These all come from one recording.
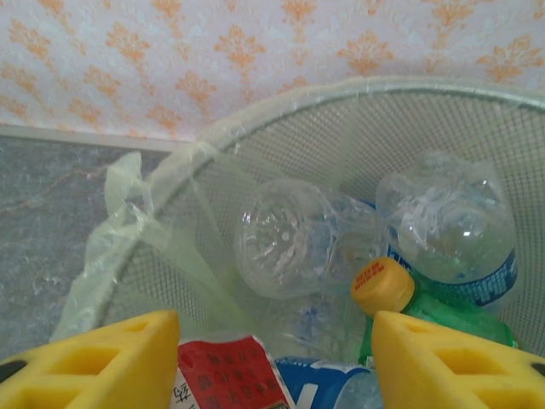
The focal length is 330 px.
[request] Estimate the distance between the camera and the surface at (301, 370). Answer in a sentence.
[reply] The range from the camera to the surface at (301, 370) is 144 millimeters.
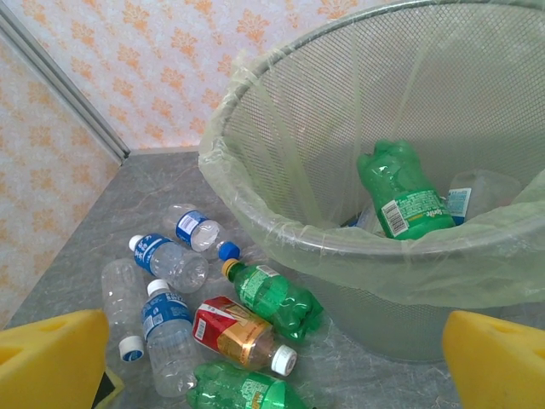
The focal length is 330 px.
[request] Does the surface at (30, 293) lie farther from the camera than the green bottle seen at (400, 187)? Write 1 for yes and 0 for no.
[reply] 1
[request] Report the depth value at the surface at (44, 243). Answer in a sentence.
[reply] The depth of the surface at (44, 243) is 746 millimeters.
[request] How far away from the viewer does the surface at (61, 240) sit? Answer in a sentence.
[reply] The surface at (61, 240) has a depth from the camera of 780 millimeters.
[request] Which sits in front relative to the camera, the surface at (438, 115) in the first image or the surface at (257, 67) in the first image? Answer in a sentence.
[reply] Of the surface at (438, 115) in the first image and the surface at (257, 67) in the first image, the camera is closer to the surface at (438, 115) in the first image.
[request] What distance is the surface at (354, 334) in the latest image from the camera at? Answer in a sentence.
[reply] From where the picture was taken, the surface at (354, 334) in the latest image is about 357 millimeters away.
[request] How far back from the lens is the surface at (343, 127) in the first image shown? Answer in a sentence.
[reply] The surface at (343, 127) in the first image shown sits 178 millimeters from the camera.
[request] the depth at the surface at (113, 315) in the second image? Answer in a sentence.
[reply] From the lens, the surface at (113, 315) in the second image is about 478 millimeters away.
